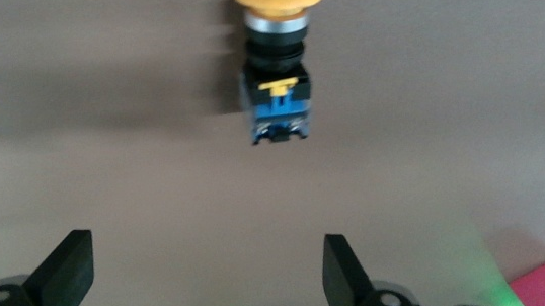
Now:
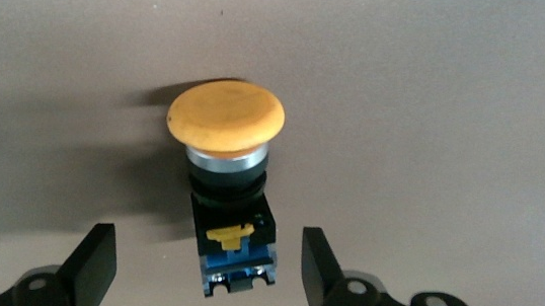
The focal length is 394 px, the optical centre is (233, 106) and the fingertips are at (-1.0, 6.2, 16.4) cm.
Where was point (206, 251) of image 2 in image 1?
[256, 102]
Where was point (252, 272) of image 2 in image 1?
[290, 128]
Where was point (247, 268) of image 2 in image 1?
[287, 120]
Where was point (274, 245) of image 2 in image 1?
[308, 102]
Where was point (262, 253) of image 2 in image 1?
[300, 109]
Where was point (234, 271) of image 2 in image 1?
[277, 123]
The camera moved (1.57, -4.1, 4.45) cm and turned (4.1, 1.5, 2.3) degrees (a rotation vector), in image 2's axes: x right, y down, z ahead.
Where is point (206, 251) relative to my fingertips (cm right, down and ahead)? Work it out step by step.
Same point in image 1: (256, 102)
Lens distortion: small
Without the rotation = (256, 102) rotated by (-4.1, -1.5, -2.3) degrees = (246, 129)
Disparity in y = 129 − 251 = -122 px
Pixels from centre = 129 − 106 = 23 px
Depth = (focal length × move down − pixels from centre × move ahead) / disparity = (394 × (-4.1) − 23 × 4.45) / (-122) = (-1615.4 − 102.35) / (-122) = -1717.75 / (-122) = 14.1 cm
Right of the camera = (x − centre x) × depth / focal length = (206 − 233) × 14.1 / 394 = -1.0 cm
Down from the camera = (y − centre y) × depth / focal length = (251 − 106) × 14.1 / 394 = 5.2 cm
Offset = (right, down, depth) − fingertips = (-1.0, 5.2, 14.1) − (-1.0, 6.2, 16.4) = (0.0, -1.0, -2.3) cm
Is that point where the fingertips would close? maybe
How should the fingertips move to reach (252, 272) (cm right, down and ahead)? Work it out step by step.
Same point in image 1: (290, 128)
Lens distortion: small
Without the rotation = (290, 128) rotated by (-4.1, -1.5, -2.3) degrees = (281, 154)
Disparity in y = 154 − 272 = -118 px
Pixels from centre = 154 − 106 = 48 px
Depth = (focal length × move down − pixels from centre × move ahead) / disparity = (394 × (-4.1) − 48 × 4.45) / (-118) = (-1615.4 − 213.6) / (-118) = -1829 / (-118) = 15.5 cm
Right of the camera = (x − centre x) × depth / focal length = (252 − 233) × 15.5 / 394 = 0.7 cm
Down from the camera = (y − centre y) × depth / focal length = (272 − 106) × 15.5 / 394 = 6.5 cm
Offset = (right, down, depth) − fingertips = (0.7, 6.5, 15.5) − (-1.0, 6.2, 16.4) = (1.7, 0.3, -0.9) cm
Is that point where the fingertips would close? yes
